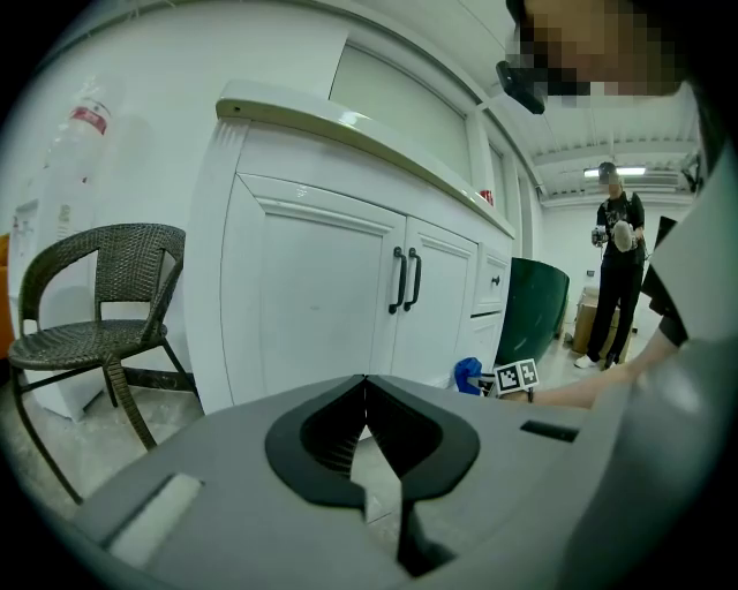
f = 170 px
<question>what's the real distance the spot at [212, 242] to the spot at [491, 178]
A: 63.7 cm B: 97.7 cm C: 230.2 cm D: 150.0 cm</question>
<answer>C</answer>
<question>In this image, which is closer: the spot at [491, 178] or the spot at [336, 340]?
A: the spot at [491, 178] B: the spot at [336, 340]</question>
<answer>B</answer>
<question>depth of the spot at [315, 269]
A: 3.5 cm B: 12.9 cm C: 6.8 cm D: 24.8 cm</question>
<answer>D</answer>
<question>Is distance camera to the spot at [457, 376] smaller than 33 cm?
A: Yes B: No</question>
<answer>B</answer>
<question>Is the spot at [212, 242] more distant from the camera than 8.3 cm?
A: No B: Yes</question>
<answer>B</answer>
